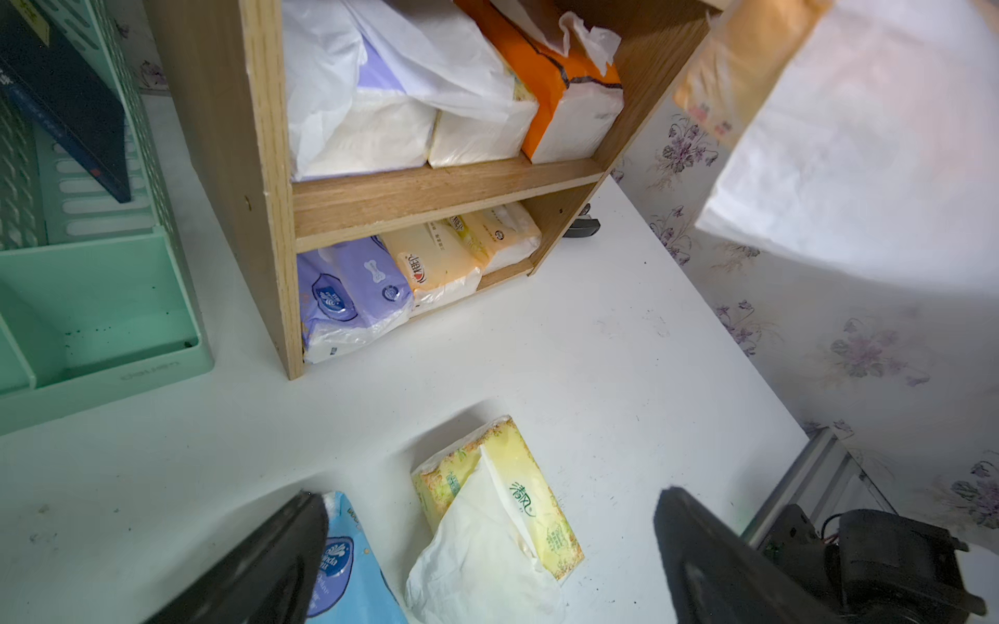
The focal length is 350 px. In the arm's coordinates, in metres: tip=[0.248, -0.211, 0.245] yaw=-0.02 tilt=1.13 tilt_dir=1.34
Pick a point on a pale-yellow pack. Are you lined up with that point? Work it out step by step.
Pale-yellow pack: at (442, 473)
Spot straight below the gripper: (372, 551)
Gap right in the picture ~ 0.038 m
Gap up in the picture ~ 0.047 m
Picture right, in the arm's axes = (cos(yaw), sin(yaw)) = (cos(-0.02), sin(-0.02)) = (1.000, -0.020)
Picture up, in the arm's axes = (-sin(yaw), cos(yaw)) = (0.020, 1.000)
Move = gap right * picture right + gap up * picture up = 0.038 * (1.000, -0.020) + 0.047 * (0.020, 1.000) = (0.039, 0.046) m
New position = tip + move = (0.248, -0.211) + (0.039, 0.046) = (0.287, -0.165) m
Length of the move = sqrt(0.039**2 + 0.046**2) = 0.060 m
Lined up (within 0.02 m)? 0.060 >= 0.02, so no
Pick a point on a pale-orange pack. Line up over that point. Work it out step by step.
Pale-orange pack: at (580, 98)
Spot straight below the gripper: (372, 551)
Gap right in the picture ~ 0.076 m
Gap up in the picture ~ 0.274 m
Picture right, in the arm's axes = (cos(yaw), sin(yaw)) = (cos(-0.02), sin(-0.02)) = (1.000, -0.020)
Picture up, in the arm's axes = (-sin(yaw), cos(yaw)) = (0.020, 1.000)
Move = gap right * picture right + gap up * picture up = 0.076 * (1.000, -0.020) + 0.274 * (0.020, 1.000) = (0.081, 0.272) m
New position = tip + move = (0.248, -0.211) + (0.081, 0.272) = (0.329, 0.061) m
Length of the move = sqrt(0.081**2 + 0.272**2) = 0.284 m
Lined up before moving (within 0.02 m)? 0.284 >= 0.02, so no
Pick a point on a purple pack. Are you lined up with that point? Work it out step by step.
Purple pack: at (355, 295)
Spot straight below the gripper: (372, 551)
Gap right in the picture ~ -0.055 m
Gap up in the picture ~ 0.165 m
Picture right, in the arm's axes = (cos(yaw), sin(yaw)) = (cos(-0.02), sin(-0.02)) = (1.000, -0.020)
Picture up, in the arm's axes = (-sin(yaw), cos(yaw)) = (0.020, 1.000)
Move = gap right * picture right + gap up * picture up = -0.055 * (1.000, -0.020) + 0.165 * (0.020, 1.000) = (-0.052, 0.166) m
New position = tip + move = (0.248, -0.211) + (-0.052, 0.166) = (0.196, -0.045) m
Length of the move = sqrt((-0.052)**2 + 0.166**2) = 0.174 m
Lined up (within 0.02 m)? 0.174 >= 0.02, so no
